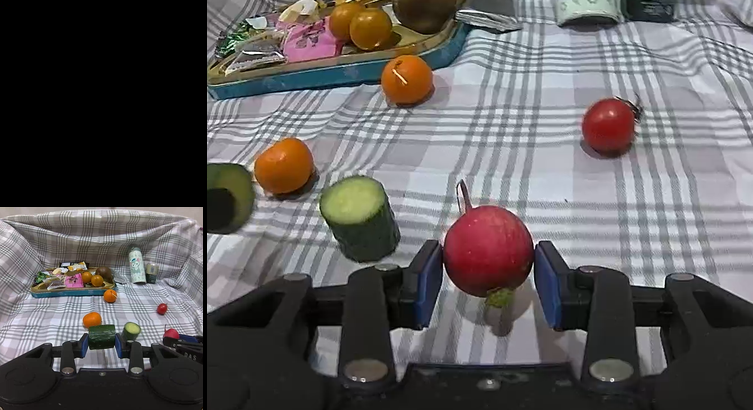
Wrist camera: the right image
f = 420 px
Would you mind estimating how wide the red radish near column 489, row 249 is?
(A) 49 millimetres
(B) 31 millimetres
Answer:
(B)
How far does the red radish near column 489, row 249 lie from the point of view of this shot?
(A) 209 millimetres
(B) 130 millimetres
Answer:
(B)
